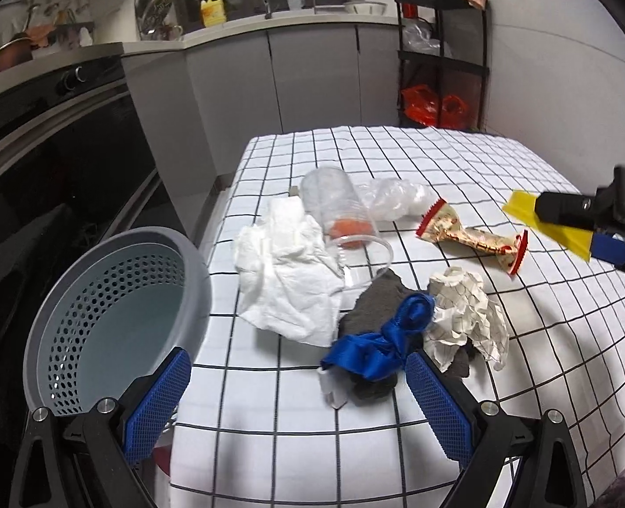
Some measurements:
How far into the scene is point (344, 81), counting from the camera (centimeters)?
About 96.7 cm.
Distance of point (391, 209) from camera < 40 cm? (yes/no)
Yes
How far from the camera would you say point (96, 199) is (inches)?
About 16.1 in.
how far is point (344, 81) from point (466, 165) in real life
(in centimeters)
83.2 cm or so.
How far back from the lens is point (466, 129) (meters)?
0.774 m, roughly.
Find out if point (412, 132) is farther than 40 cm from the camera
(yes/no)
Yes
